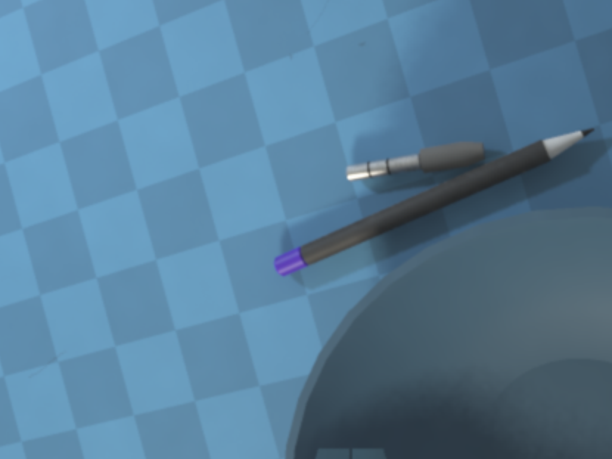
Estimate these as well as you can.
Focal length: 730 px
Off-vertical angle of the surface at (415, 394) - 51°
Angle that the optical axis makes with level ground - 69°
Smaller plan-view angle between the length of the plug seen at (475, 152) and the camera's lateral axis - 9°
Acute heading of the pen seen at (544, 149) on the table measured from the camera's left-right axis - 24°
